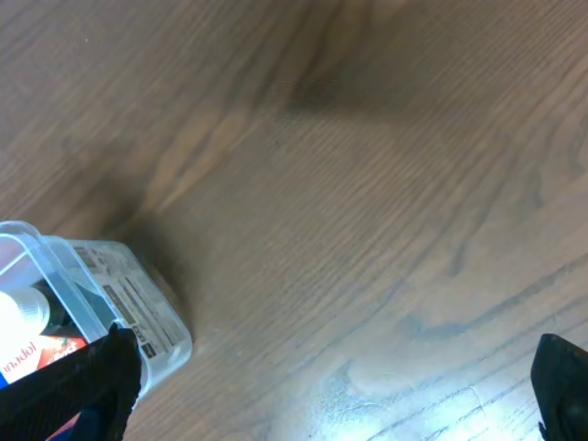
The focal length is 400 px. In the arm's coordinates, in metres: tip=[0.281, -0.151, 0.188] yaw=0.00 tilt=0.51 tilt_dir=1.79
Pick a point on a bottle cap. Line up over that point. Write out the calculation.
Bottle cap: pixel (9, 314)
Going straight down, the gripper lands at: (369, 286)
Error right in the image ≈ -0.176 m
Error up in the image ≈ -0.007 m
Image right, in the arm's axes = (cos(yaw), sin(yaw)) = (cos(0.00), sin(0.00)) = (1.000, 0.000)
Image up, in the arm's axes = (-sin(yaw), cos(yaw)) = (0.000, 1.000)
Move = error right · image right + error up · image up = -0.176 · (1.000, 0.000) + (-0.007) · (0.000, 1.000) = (-0.176, -0.007) m
Target = tip + move = (0.281, -0.151) + (-0.176, -0.007) = (0.105, -0.158) m
Length of the move = √((-0.176)² + (-0.007)²) = 0.176 m
Already lined up (within 0.02 m)? 0.176 ≥ 0.02, so no
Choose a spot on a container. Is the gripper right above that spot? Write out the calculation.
Container: pixel (92, 273)
Going straight down, the gripper lands at: (369, 286)
Error right in the image ≈ -0.167 m
Error up in the image ≈ 0.011 m
Image right, in the arm's axes = (cos(yaw), sin(yaw)) = (cos(0.00), sin(0.00)) = (1.000, 0.000)
Image up, in the arm's axes = (-sin(yaw), cos(yaw)) = (0.000, 1.000)
Move = error right · image right + error up · image up = -0.167 · (1.000, 0.000) + 0.011 · (0.000, 1.000) = (-0.167, 0.011) m
Target = tip + move = (0.281, -0.151) + (-0.167, 0.011) = (0.114, -0.140) m
Length of the move = √((-0.167)² + 0.011²) = 0.167 m
Lined up (within 0.02 m)? 0.167 ≥ 0.02, so no
